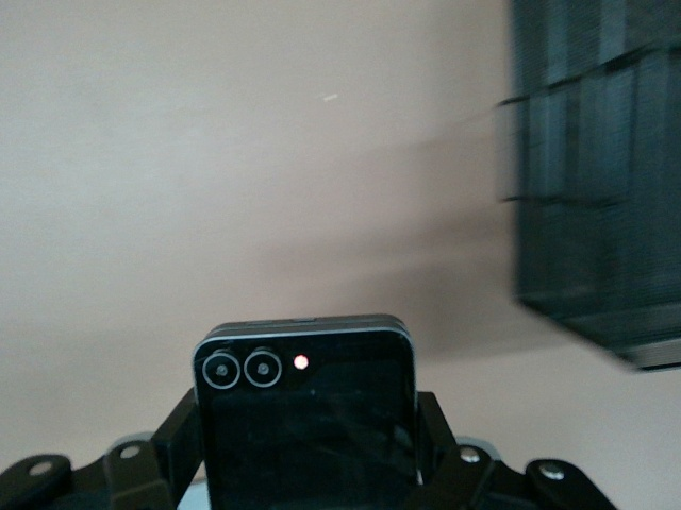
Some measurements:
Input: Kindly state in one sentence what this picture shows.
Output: The picture shows a black phone held between the dark jaws of a gripper, with a pale surface behind it and a blurred dark mesh object to the right.
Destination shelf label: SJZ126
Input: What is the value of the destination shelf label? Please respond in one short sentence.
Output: The destination shelf label is SJZ126.
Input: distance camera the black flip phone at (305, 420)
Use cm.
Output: Roughly 13.8 cm.
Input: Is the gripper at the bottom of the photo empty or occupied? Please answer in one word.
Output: Occupied
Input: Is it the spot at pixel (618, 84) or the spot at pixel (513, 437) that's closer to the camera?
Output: The spot at pixel (618, 84).
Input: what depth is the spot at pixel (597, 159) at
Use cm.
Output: Roughly 27.3 cm from the viewpoint.
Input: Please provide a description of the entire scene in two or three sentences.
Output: A black phone with two round camera lenses and a small glowing light is positioned between the black jaws of a gripper. Behind it is a plain, pale surface with soft shadows. A blurred, dark mesh-like object with a boxy shape appears at the upper right.
